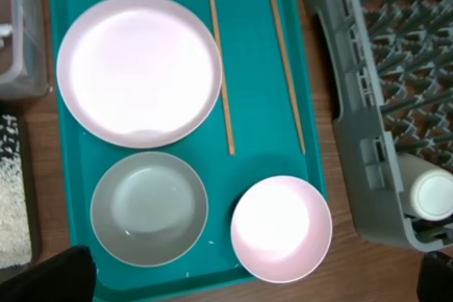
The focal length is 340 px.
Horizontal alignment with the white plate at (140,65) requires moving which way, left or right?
Left, I think.
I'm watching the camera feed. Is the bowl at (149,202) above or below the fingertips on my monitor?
In the picture, the bowl at (149,202) is above the fingertips.
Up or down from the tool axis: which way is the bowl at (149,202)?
Shift down.
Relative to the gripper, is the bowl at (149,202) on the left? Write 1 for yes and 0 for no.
1
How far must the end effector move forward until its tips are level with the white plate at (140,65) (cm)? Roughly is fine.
Close to 34 centimetres.
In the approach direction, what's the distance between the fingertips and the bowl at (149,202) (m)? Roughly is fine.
0.25 metres or so.
